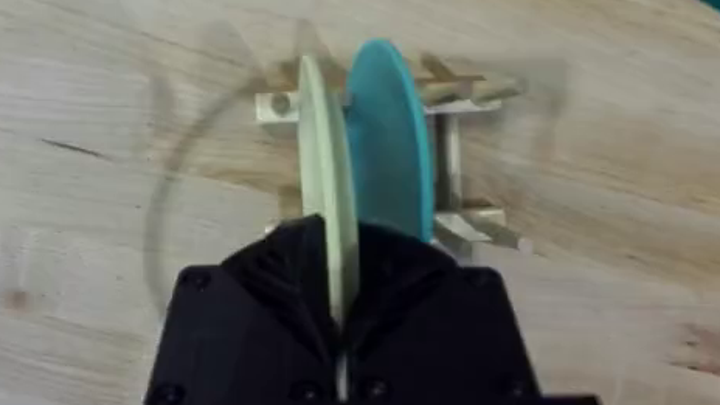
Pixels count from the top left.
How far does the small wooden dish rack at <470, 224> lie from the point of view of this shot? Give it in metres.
roughly 0.304 m
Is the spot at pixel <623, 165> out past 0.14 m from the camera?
yep
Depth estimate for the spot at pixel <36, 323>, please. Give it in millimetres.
roughly 292 mm
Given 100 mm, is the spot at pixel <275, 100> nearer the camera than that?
nope
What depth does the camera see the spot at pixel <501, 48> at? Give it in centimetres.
roughly 30.8 cm
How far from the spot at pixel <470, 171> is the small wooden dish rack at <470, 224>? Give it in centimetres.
roughly 3.0 cm
